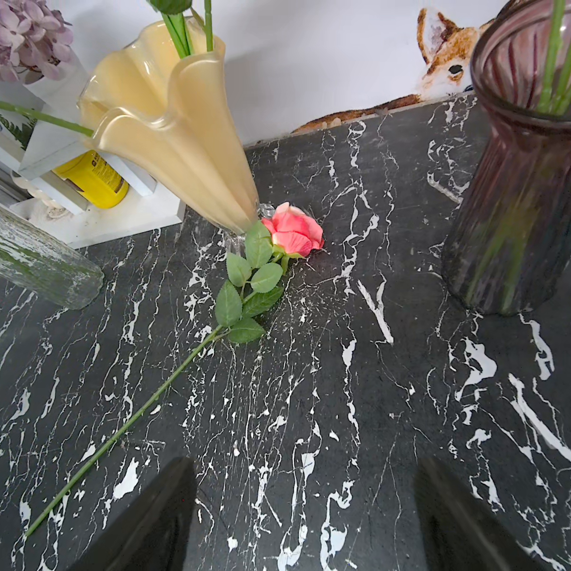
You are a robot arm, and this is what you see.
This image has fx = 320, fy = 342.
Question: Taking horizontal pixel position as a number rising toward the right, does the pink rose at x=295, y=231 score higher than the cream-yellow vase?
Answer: yes

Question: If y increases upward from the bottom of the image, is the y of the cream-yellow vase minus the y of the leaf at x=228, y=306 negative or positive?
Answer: positive

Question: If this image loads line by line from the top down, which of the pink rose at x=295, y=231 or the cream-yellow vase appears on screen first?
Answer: the cream-yellow vase

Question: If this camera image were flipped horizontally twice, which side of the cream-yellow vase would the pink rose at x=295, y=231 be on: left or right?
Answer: right

